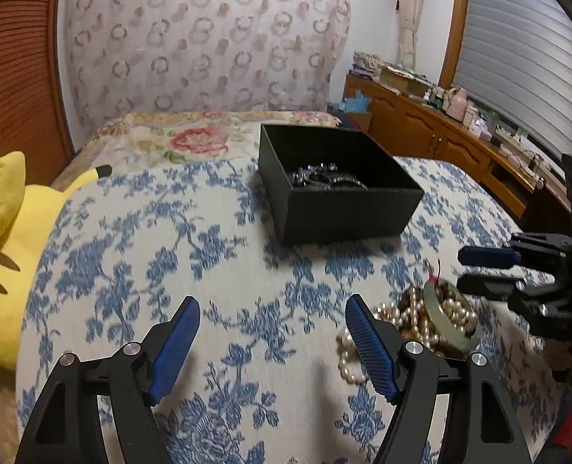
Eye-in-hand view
Q: Estimate depth: pixel x=242, y=254. Give it in meters. Round it. Just the number.
A: 0.19
Q: Estimate depth: pixel x=448, y=360. Give it in meters. Round it. Just the number.
A: 0.07
Q: Estimate depth: pixel x=361, y=100. Give it in meters. Round it. Just the number.
A: 1.68
Q: Estimate depth: pixel x=329, y=149. Give it in meters. Round it. Just the number.
A: 0.28
Q: Estimate depth: pixel x=303, y=213. Give it in meters. Round it. Just the number.
A: 0.18
Q: Estimate depth: pixel x=364, y=274. Give it in meters. Round it. Just the number.
A: 0.19
Q: Work out how far pixel x=283, y=162 is from pixel x=329, y=149. Give it in meters. Round it. Just the number.
A: 0.06
